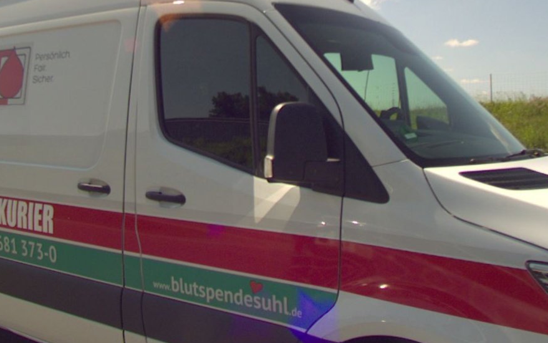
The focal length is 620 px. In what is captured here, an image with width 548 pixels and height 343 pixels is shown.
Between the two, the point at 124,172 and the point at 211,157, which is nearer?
the point at 124,172

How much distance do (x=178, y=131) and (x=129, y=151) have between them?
132cm

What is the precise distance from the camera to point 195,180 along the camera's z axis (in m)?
3.59

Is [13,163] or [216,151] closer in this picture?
[13,163]

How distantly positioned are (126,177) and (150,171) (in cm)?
19

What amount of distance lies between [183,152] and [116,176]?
83cm

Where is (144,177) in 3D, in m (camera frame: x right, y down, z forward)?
(-0.73, 0.04, 3.45)

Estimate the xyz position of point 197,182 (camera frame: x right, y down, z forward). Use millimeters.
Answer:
(-443, 63, 3580)

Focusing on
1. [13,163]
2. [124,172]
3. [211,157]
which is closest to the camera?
[124,172]

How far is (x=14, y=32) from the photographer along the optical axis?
4.29 metres

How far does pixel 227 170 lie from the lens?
12.9 feet

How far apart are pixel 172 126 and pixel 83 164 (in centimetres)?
167

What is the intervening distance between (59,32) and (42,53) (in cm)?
41

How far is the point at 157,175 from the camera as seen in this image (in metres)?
3.53

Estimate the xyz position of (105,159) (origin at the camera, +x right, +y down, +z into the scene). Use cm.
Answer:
(-99, -6, 355)

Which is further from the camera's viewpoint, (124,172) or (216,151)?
(216,151)

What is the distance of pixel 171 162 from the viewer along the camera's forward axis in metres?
3.79

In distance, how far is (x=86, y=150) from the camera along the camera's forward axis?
3.67 meters

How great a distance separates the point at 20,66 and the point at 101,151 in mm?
1013

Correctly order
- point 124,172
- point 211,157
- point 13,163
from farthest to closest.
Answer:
1. point 211,157
2. point 13,163
3. point 124,172

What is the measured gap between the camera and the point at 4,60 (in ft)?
12.7

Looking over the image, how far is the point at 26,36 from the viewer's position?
434cm

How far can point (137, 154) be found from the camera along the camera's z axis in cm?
380
